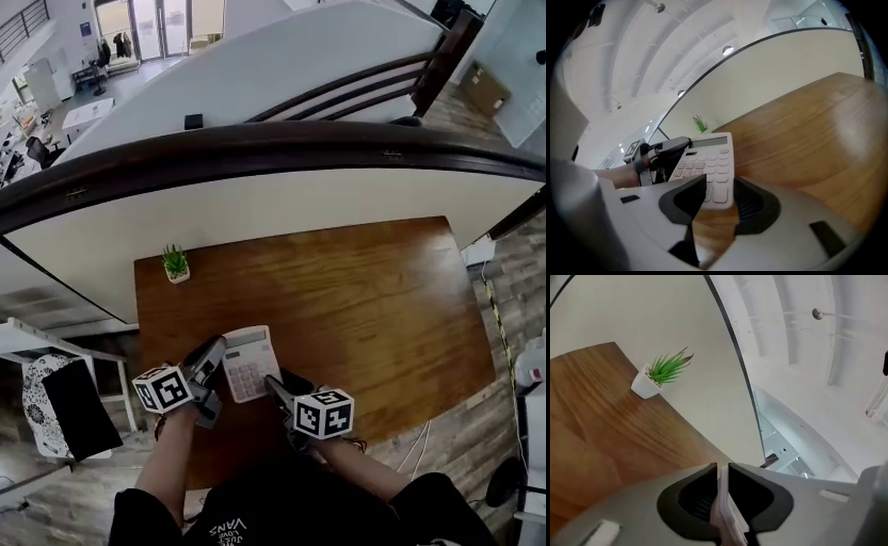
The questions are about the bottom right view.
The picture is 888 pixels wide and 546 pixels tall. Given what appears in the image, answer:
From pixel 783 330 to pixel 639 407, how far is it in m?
3.81

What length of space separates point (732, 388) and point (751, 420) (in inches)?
8.76

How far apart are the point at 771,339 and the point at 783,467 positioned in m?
4.81

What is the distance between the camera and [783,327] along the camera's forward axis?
7.402 feet

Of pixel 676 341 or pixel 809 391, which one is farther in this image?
pixel 809 391

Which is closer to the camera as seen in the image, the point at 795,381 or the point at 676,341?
the point at 676,341

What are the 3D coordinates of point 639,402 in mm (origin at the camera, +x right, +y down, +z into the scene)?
(-149, -15, 169)

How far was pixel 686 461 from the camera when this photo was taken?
207mm

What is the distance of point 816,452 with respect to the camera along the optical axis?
107.00 inches

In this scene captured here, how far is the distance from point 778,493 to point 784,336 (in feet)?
12.62

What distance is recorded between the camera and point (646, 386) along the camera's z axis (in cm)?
17.0

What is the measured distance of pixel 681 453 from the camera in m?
0.21

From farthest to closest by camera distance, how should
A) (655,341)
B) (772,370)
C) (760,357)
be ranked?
1. (760,357)
2. (772,370)
3. (655,341)

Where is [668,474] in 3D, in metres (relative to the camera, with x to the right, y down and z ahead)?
(-0.081, 0.099, 0.140)

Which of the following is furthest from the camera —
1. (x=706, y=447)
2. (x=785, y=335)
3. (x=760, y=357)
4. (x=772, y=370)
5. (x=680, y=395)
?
(x=760, y=357)

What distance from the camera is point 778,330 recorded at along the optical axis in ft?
8.01

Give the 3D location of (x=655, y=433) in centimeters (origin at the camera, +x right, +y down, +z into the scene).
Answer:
(-11.5, 4.0, 17.1)

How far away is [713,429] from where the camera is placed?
0.42 meters

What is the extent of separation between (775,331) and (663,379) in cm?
386.5

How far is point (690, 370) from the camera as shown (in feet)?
0.87

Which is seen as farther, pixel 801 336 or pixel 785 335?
pixel 785 335

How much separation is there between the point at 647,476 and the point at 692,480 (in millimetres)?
84

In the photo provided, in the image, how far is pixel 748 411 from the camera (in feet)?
1.49
